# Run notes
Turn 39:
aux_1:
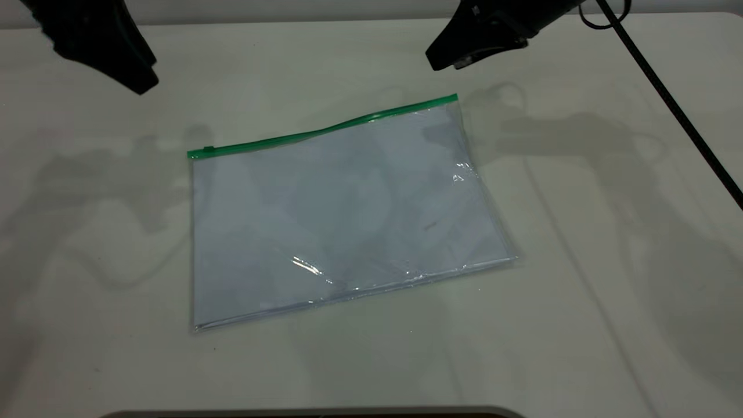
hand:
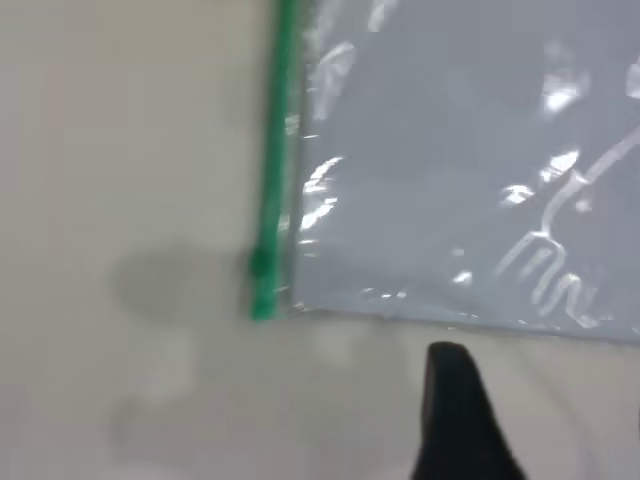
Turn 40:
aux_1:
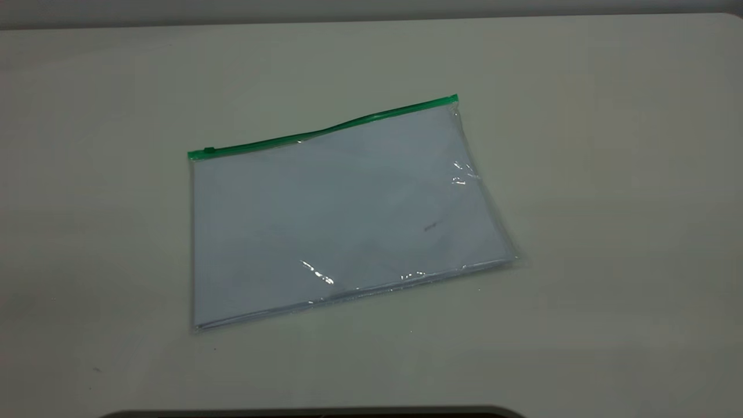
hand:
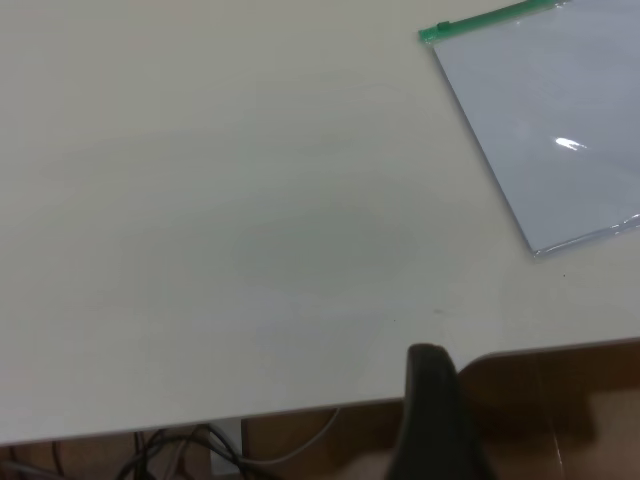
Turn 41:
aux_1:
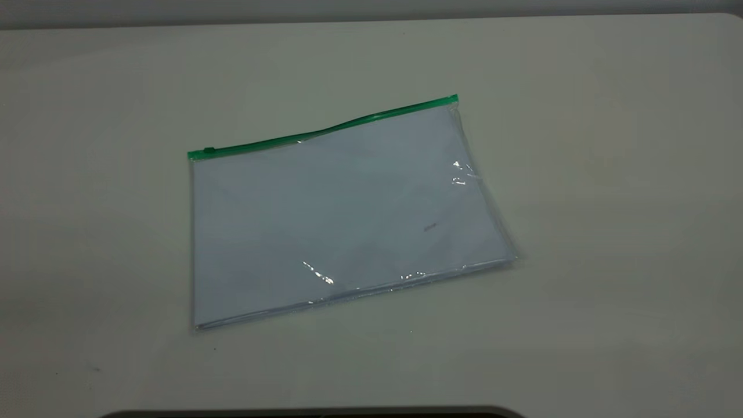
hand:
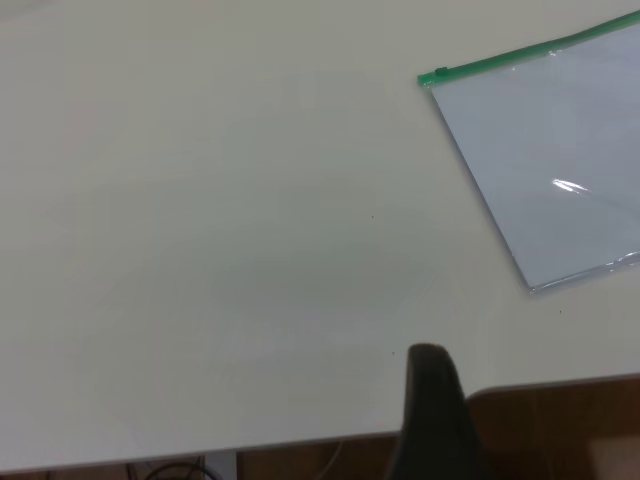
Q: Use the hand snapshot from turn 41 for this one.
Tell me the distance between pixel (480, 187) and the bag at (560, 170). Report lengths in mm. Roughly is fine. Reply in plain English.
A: Taking depth into account, pixel (480, 187) and the bag at (560, 170) are 72 millimeters apart.
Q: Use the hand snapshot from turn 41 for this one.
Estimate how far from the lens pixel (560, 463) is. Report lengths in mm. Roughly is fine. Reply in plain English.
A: Looking through the camera, pixel (560, 463) is about 1180 millimeters away.
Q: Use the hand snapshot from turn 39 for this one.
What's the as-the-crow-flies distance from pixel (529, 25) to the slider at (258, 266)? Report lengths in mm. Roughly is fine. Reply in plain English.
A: Pixel (529, 25) and the slider at (258, 266) are 172 millimeters apart.
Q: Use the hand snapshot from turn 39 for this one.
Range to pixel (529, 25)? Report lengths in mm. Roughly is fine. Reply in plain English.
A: Pixel (529, 25) lies at roughly 294 millimeters from the camera.
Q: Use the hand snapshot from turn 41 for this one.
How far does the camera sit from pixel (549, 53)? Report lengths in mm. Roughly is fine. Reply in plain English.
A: As far as I can tell, pixel (549, 53) is 598 millimeters from the camera.
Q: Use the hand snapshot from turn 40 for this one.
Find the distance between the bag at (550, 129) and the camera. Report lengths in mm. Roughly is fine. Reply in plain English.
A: The depth of the bag at (550, 129) is 528 millimeters.
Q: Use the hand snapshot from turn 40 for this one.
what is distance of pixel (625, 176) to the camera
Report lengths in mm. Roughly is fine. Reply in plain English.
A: The distance from the camera to pixel (625, 176) is 510 millimeters.
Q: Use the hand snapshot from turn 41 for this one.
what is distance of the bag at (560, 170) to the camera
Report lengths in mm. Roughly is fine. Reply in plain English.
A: The bag at (560, 170) has a depth from the camera of 543 millimeters.
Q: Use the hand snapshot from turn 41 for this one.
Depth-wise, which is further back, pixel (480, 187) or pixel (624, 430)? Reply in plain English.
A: Comparing pixel (480, 187) with pixel (624, 430), the object at greater depth is pixel (624, 430).
